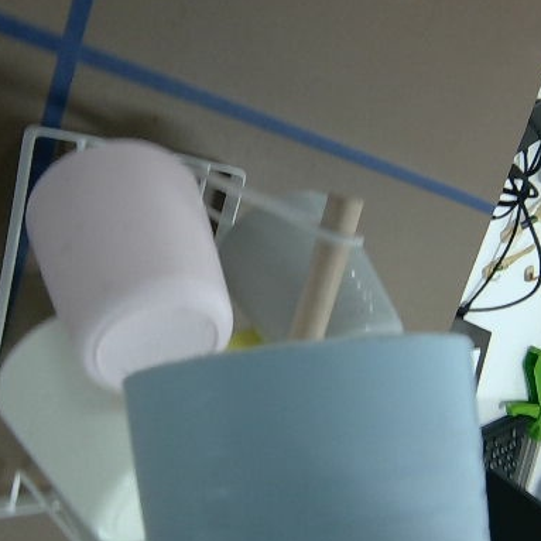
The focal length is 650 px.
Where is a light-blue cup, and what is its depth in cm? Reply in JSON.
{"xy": [310, 473], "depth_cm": 10.1}
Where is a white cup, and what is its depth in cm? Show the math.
Location: (117, 226)
Edge pixels: (47, 286), (211, 231)
Span in pixels = √((211 - 47)² + (286 - 231)²) = 173 px
Physical span ≈ 6.4 cm
Distance from the camera = focal length × physical span / span in pixels = 650 × 6.4 / 173 = 24.0 cm
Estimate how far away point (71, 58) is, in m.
0.33
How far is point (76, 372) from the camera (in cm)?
26.3
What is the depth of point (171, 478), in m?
0.11
